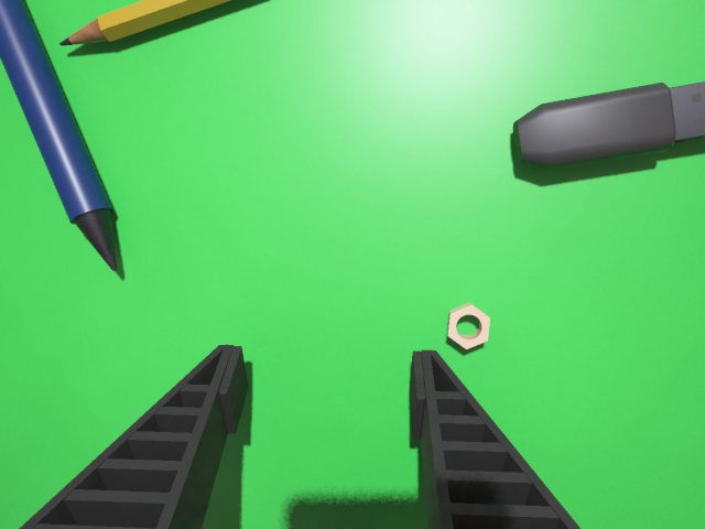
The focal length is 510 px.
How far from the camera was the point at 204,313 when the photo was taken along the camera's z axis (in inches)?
5.41

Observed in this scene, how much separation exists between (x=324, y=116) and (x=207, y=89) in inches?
1.28

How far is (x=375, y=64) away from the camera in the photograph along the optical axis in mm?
128

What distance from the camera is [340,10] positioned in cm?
12.9

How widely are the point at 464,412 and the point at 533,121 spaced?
0.222 ft

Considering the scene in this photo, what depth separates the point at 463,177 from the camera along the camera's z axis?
12.7cm

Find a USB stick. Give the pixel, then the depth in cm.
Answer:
[609, 126], 11.3 cm

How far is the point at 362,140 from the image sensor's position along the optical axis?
13.0 centimetres

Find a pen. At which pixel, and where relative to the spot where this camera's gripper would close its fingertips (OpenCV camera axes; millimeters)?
[55,129], offset (-70, -61, 2)

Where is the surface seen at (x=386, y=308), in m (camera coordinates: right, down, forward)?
(0.009, 0.011, 0.131)

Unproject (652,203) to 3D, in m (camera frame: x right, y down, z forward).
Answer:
(0.072, -0.015, 0.122)

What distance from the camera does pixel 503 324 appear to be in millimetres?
128

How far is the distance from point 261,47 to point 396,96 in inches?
1.48

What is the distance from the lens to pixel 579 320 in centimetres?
12.5

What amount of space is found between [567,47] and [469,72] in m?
0.024

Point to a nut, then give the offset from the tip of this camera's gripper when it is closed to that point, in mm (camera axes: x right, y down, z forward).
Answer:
(474, 337), offset (36, -8, -3)

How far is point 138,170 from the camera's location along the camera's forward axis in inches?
5.42
